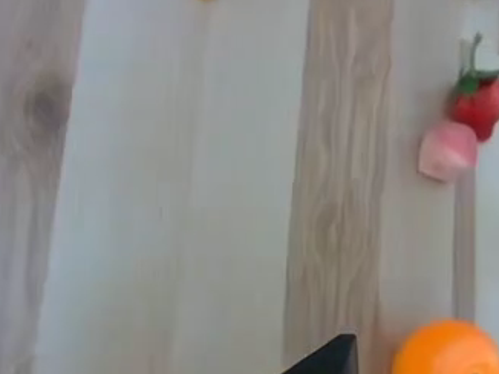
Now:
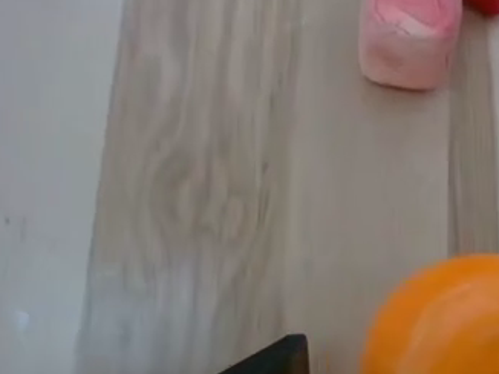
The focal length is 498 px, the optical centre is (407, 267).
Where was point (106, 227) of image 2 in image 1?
[294, 245]
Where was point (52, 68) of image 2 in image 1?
[263, 150]
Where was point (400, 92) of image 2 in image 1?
[433, 180]
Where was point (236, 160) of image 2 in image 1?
[356, 212]
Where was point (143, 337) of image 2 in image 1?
[314, 306]
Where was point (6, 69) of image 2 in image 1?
[239, 149]
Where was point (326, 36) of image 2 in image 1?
[399, 144]
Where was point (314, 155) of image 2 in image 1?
[393, 212]
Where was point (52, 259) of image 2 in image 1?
[268, 262]
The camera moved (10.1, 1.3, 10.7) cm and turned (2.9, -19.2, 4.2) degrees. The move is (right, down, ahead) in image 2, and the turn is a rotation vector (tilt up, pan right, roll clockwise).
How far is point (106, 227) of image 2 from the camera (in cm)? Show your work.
Match in image 1: (294, 245)
Lens distortion: small
Corrected for the turn = (294, 245) rotated by (-2.9, 19.2, -4.2) degrees = (463, 273)
Shift in x = 463 - 106 = 357 px
Pixels from centre = 463 - 407 = 56 px
Depth = (focal length * move right - pixels from centre * move ahead) / shift = (498 * 10.1 - 56 * 10.7) / 357 = (5029.8 - 599.2) / 357 = 4430.6 / 357 = 12.4 cm
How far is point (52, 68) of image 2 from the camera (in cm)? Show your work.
Match in image 1: (263, 150)
Lens distortion: small
Corrected for the turn = (263, 150) rotated by (-2.9, 19.2, -4.2) degrees = (427, 185)
Shift in x = 427 - 52 = 375 px
Pixels from centre = 427 - 407 = 20 px
Depth = (focal length * move right - pixels from centre * move ahead) / shift = (498 * 10.1 - 20 * 10.7) / 375 = (5029.8 - 214) / 375 = 4815.8 / 375 = 12.8 cm
